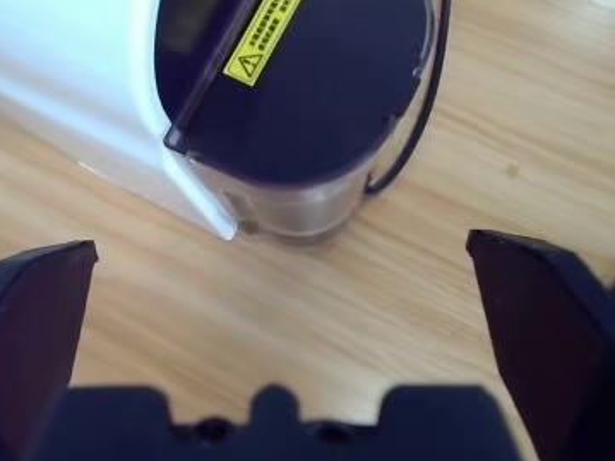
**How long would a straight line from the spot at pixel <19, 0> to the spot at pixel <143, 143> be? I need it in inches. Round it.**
2 inches

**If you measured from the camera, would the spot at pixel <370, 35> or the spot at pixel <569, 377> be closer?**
the spot at pixel <569, 377>

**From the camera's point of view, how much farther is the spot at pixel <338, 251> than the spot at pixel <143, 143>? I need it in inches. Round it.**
6 inches

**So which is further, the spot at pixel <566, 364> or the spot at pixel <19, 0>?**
the spot at pixel <19, 0>

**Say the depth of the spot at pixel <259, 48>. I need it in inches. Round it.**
7 inches

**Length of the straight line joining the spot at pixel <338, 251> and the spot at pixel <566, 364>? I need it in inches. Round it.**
10 inches

